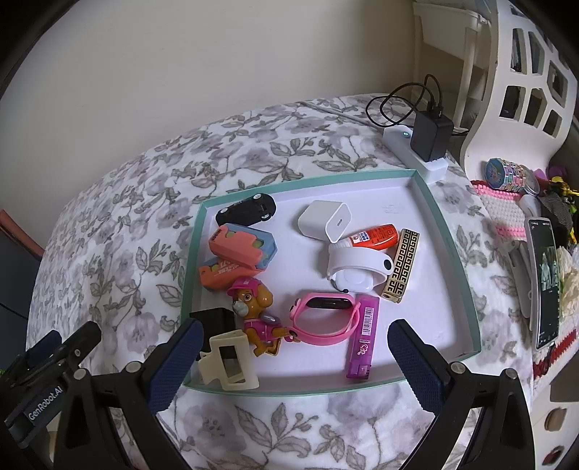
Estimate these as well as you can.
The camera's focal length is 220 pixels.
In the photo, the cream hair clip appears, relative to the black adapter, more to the left.
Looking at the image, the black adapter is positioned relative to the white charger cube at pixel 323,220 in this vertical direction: up.
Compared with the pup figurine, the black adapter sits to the right in the photo.
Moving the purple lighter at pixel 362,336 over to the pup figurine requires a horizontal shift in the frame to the left.
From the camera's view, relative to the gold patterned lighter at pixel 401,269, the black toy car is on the left.
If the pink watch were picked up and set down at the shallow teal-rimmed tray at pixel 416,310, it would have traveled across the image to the right.
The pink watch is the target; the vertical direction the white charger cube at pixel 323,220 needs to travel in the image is down.
